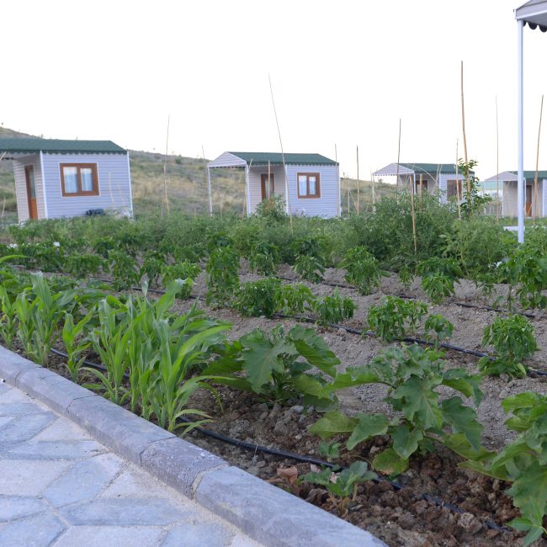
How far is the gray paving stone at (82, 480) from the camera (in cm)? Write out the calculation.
Endpoints: (56, 507), (112, 454)
Real size ~ 26.5 cm
Size in pixels = sqrt((112 - 56)**2 + (507 - 454)**2) = 77 px
Focal length ~ 650 px
Depth = focal length * real size / size in pixels = 650 * 26.5 / 77 = 223.7 cm
